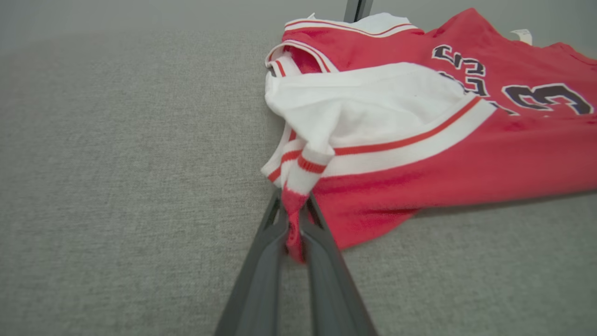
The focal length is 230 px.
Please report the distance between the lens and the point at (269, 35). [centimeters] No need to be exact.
25cm.
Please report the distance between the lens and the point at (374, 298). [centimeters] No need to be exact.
10cm.
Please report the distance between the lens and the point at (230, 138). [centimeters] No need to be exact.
14cm.
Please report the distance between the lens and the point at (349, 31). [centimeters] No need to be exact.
24cm.
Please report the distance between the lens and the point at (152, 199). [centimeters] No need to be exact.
12cm.
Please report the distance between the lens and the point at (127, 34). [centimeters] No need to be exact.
24cm.
